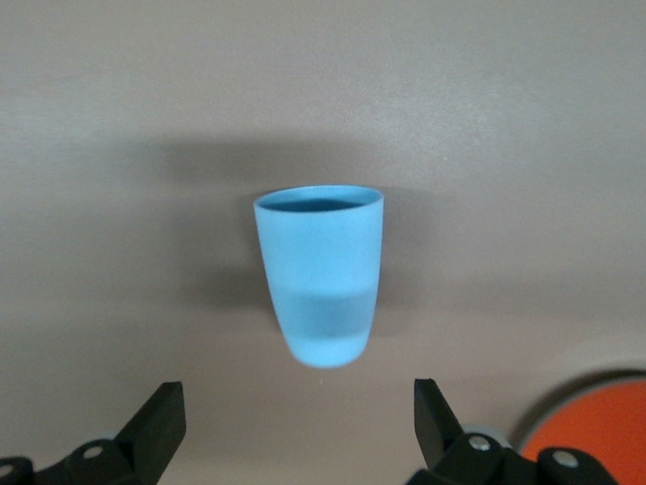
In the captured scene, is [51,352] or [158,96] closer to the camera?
[158,96]

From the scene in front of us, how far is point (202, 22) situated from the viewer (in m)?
0.250

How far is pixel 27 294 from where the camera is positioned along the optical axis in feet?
0.995

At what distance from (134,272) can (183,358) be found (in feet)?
0.255

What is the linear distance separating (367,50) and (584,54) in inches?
5.38

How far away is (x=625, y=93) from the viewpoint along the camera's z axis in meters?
0.249

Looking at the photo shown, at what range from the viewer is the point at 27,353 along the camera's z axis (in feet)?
1.037

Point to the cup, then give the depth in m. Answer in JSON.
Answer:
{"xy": [321, 273], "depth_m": 0.218}

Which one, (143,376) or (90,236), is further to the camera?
(143,376)

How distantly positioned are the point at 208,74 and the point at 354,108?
3.93 inches

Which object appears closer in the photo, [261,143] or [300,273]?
[300,273]

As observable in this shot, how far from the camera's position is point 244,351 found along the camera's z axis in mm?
306

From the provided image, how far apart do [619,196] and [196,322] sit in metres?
0.317

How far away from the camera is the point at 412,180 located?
0.880 feet

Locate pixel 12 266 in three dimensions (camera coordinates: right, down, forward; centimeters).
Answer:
(-24.1, 1.7, 29.8)

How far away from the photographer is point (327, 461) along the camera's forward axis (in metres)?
0.328

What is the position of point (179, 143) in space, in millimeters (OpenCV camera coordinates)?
(-101, -69, 270)

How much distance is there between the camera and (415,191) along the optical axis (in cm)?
27.0
